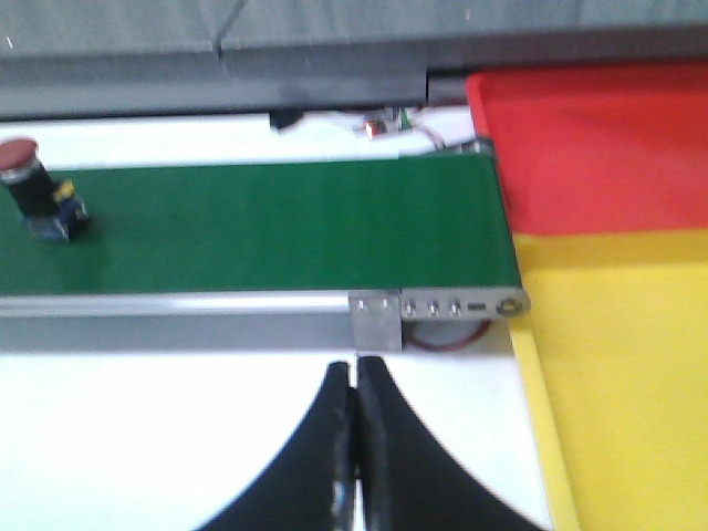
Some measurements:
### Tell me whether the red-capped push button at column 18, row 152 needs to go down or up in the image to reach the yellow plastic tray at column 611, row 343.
down

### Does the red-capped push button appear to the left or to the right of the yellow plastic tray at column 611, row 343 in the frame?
left

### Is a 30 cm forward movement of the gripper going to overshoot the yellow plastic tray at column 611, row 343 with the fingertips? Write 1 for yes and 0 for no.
1

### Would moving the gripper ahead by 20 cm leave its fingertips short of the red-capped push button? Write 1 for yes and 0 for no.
1

